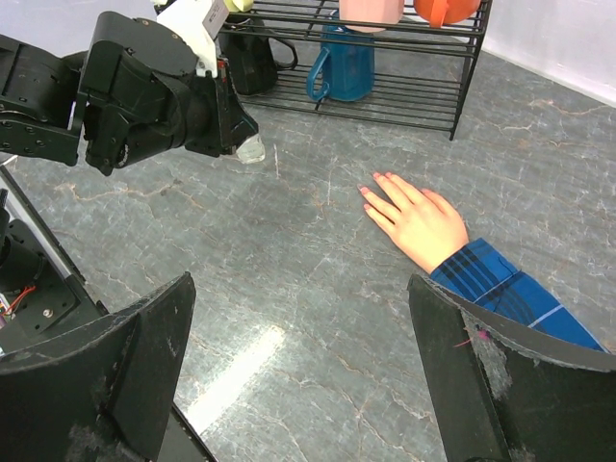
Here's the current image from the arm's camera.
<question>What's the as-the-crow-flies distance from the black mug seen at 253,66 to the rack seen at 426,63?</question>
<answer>29.0 centimetres.</answer>
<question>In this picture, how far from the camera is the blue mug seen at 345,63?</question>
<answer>53.8 centimetres.</answer>
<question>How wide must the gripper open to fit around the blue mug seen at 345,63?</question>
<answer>8.9 centimetres.</answer>
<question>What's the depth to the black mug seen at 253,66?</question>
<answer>58.5 centimetres.</answer>
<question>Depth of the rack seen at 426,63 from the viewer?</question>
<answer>62.9 centimetres.</answer>
